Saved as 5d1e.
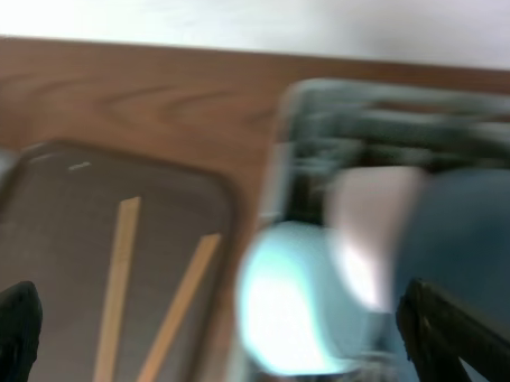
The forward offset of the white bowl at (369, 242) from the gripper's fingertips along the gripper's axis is 14.1 cm.
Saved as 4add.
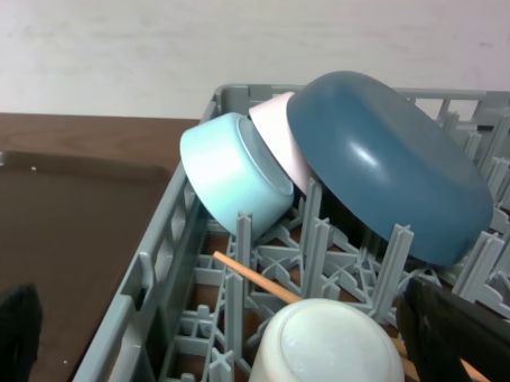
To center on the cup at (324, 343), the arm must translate right.
